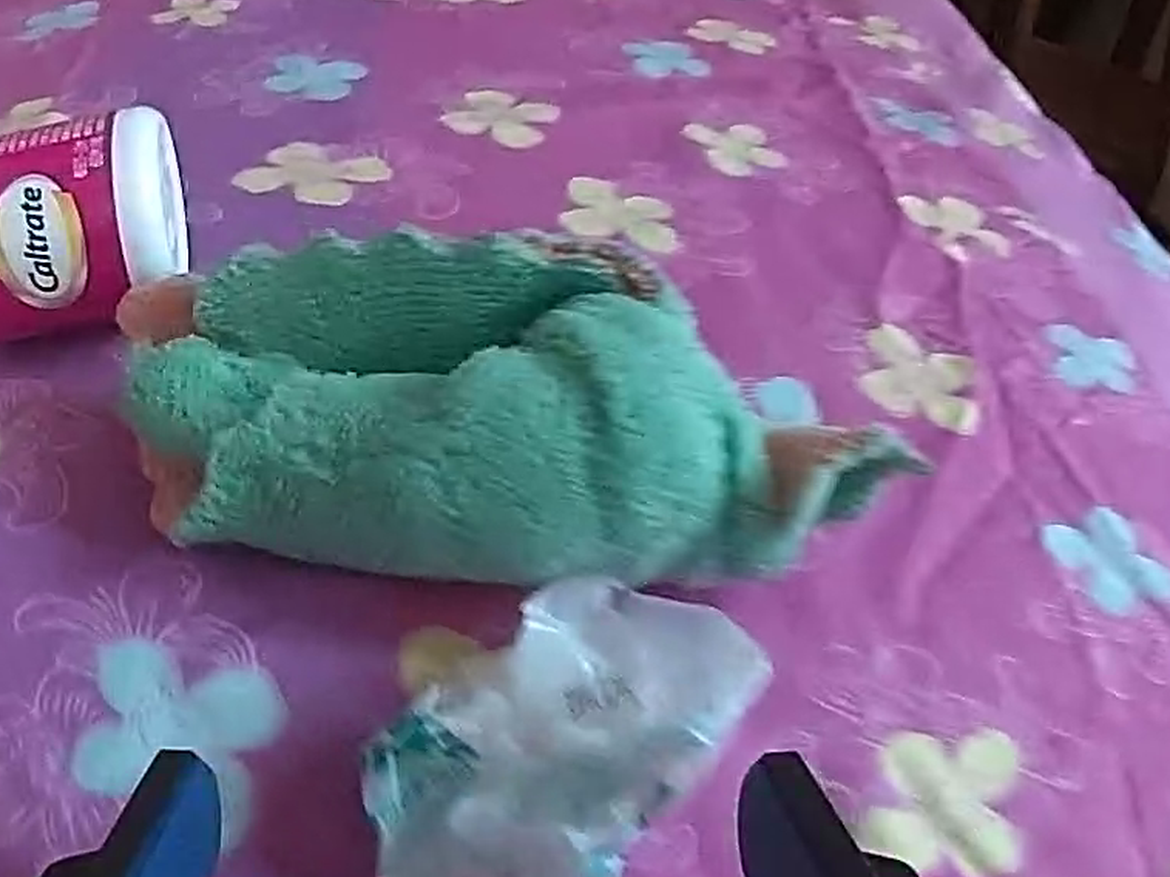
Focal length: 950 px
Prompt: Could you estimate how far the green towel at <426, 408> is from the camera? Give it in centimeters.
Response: 15.1 centimeters

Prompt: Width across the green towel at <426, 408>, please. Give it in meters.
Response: 0.060 meters

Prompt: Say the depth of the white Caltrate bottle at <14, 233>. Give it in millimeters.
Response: 174 millimeters

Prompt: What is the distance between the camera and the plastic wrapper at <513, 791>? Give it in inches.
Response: 4.9 inches

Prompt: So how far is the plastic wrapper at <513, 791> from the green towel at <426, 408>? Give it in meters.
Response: 0.062 meters

